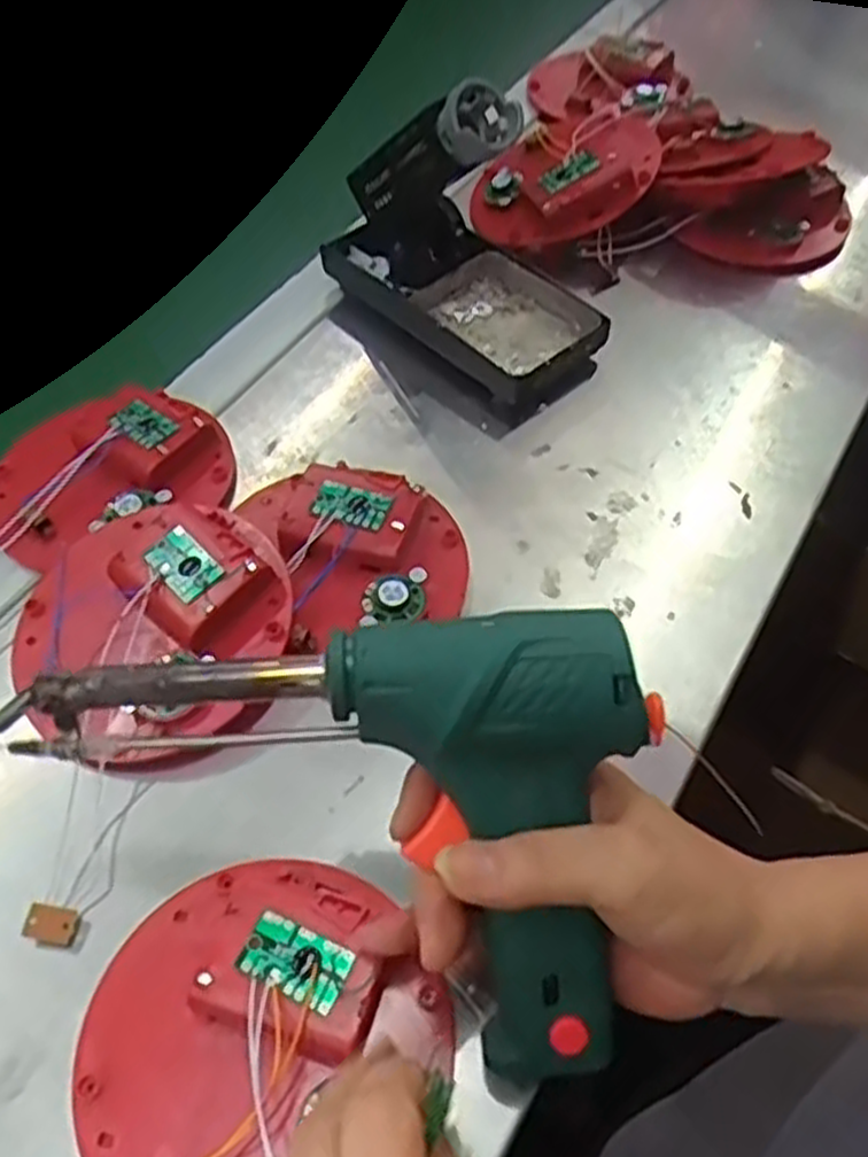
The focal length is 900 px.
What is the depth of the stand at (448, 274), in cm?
49.6
